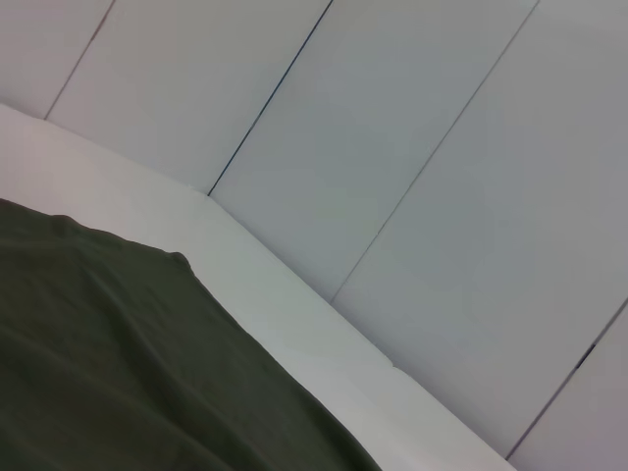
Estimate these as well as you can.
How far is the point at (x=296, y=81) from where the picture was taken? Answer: around 1257 mm
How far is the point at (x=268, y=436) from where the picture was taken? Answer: around 467 mm
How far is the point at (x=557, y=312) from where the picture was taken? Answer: around 893 mm
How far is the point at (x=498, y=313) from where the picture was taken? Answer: around 938 mm
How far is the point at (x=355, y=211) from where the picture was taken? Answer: around 1120 mm
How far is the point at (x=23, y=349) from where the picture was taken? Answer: around 363 mm
